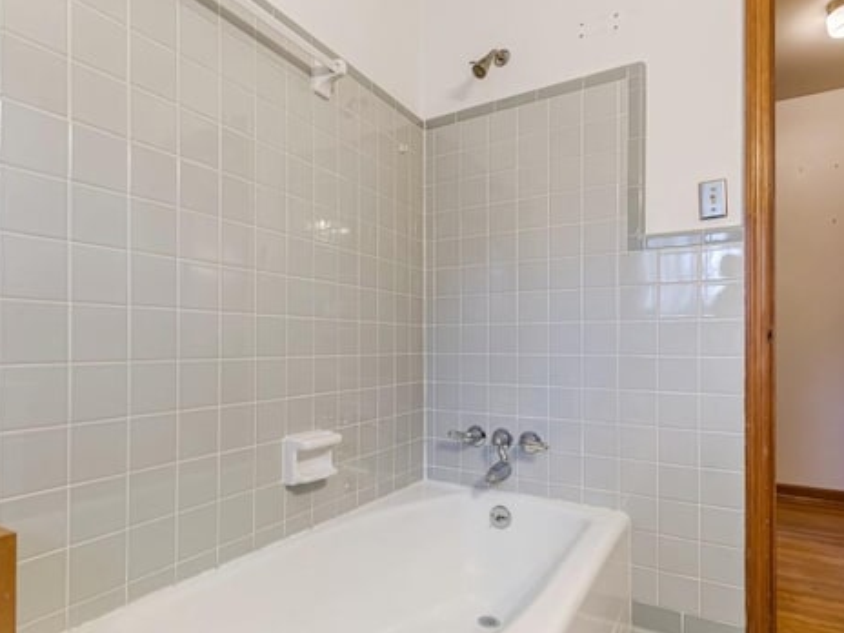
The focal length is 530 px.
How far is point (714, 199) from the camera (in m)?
1.66
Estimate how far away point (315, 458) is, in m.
1.57
